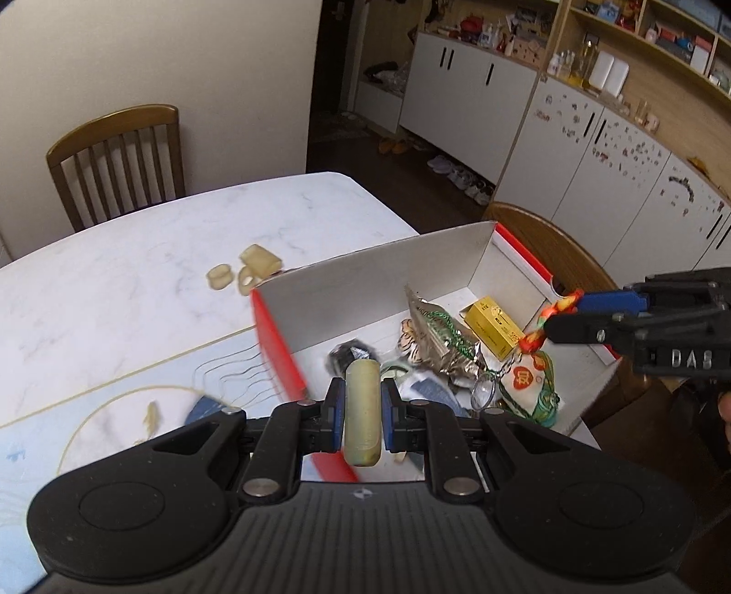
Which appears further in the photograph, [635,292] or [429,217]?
[429,217]

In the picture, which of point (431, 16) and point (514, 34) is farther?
point (431, 16)

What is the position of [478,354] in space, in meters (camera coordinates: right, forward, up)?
(0.109, 0.305, -0.047)

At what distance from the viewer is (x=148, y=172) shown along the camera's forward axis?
919 millimetres

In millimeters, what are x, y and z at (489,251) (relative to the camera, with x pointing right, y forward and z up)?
(154, 391, 63)

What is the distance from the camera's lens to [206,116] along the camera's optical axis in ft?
3.15

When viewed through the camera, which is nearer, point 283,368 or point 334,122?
point 283,368

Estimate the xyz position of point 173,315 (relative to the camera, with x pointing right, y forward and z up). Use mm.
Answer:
(-214, 347, -13)

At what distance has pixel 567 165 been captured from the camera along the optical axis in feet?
4.88

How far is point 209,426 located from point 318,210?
465 mm

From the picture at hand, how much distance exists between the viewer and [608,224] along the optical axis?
1410mm

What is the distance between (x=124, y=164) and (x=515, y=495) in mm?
1229

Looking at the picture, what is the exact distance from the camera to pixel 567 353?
32.4 cm

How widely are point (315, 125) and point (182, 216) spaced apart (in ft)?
8.18

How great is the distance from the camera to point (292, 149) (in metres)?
1.28

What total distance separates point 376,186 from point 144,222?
182.2 cm

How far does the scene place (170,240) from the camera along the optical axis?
0.42 m

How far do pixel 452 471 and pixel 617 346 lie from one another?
115mm

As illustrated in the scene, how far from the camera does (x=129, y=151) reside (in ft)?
2.75

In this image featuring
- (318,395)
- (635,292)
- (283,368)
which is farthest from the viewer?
(318,395)

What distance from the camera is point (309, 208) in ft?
1.68

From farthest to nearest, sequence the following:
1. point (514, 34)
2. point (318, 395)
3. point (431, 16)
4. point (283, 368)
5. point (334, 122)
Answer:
1. point (334, 122)
2. point (431, 16)
3. point (514, 34)
4. point (318, 395)
5. point (283, 368)

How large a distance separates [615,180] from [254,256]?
5.753 ft
